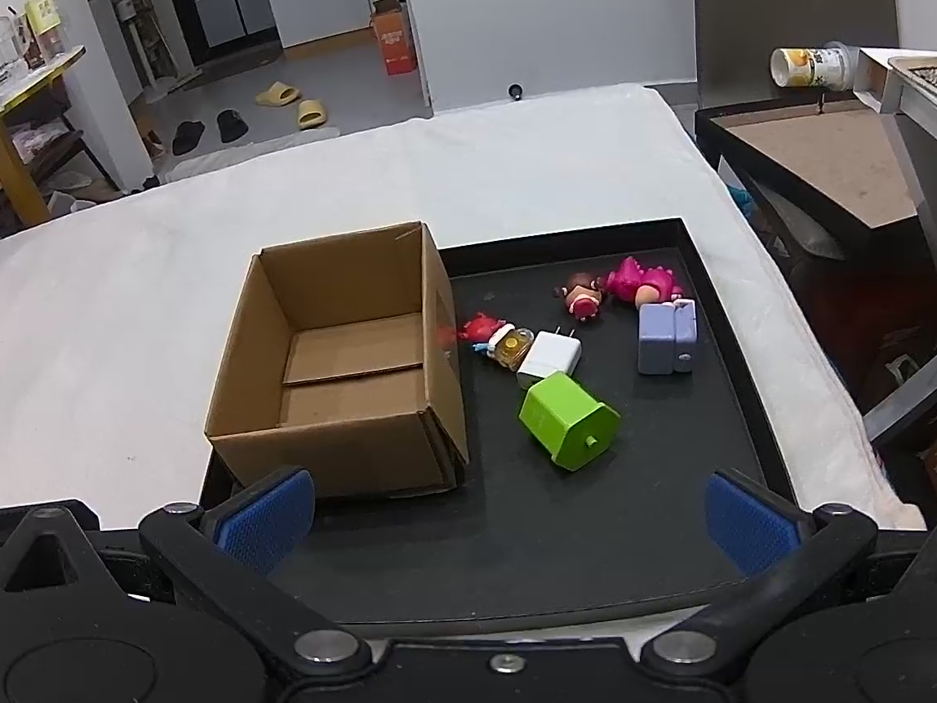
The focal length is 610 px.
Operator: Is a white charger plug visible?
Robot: Yes.
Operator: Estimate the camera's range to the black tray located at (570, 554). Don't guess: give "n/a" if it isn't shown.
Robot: 0.381 meters.
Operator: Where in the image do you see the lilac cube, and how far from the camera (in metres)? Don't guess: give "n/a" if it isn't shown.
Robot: (666, 338), 0.448 meters
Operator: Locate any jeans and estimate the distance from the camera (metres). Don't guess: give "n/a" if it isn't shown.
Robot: n/a
